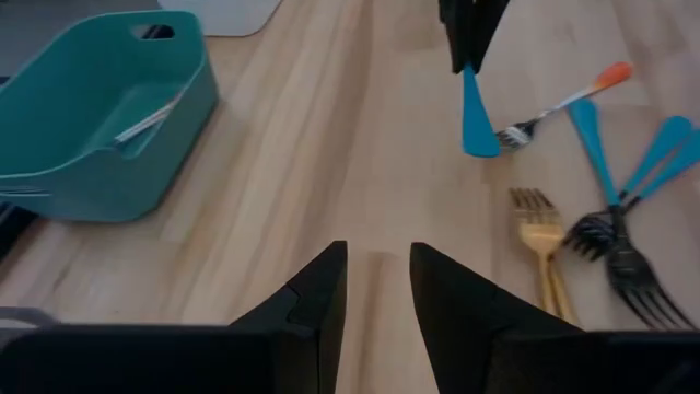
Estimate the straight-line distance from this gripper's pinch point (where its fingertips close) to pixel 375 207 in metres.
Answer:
0.163

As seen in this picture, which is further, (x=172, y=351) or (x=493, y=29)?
(x=493, y=29)

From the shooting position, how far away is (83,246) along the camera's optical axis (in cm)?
28.6

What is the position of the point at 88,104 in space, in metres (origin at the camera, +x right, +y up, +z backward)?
(-0.265, 0.096, -0.352)

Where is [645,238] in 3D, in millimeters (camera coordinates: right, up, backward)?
(193, -25, -231)

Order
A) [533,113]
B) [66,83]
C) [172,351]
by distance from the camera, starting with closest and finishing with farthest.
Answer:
[172,351], [533,113], [66,83]

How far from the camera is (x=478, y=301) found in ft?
0.223

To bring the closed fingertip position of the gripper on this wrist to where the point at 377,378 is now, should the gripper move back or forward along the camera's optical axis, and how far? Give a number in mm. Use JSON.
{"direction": "forward", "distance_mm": 96}

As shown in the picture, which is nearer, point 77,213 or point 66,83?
point 77,213

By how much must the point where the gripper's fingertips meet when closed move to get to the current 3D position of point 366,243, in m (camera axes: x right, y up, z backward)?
(0.001, -0.012, -0.146)

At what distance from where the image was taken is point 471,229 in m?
0.251

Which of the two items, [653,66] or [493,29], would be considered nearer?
[493,29]

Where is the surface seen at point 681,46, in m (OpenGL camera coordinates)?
(0.307, 0.143, -0.327)

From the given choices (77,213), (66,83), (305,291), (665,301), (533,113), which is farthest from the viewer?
(66,83)

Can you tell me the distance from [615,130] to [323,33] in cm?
31.5

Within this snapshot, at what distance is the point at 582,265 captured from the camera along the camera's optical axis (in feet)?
0.743

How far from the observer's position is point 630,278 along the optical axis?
0.704 ft

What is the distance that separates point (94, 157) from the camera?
230mm

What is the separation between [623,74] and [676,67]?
4.6 cm

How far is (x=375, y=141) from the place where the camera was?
310mm

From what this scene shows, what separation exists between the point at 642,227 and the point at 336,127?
0.801 feet

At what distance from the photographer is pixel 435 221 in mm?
259

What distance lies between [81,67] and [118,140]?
0.094 m

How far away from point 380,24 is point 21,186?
0.368 m

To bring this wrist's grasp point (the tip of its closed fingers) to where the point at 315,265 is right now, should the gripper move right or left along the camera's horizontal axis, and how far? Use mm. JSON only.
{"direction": "left", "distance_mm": 19}

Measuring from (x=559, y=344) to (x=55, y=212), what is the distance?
13.41 inches

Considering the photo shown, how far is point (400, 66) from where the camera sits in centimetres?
36.5
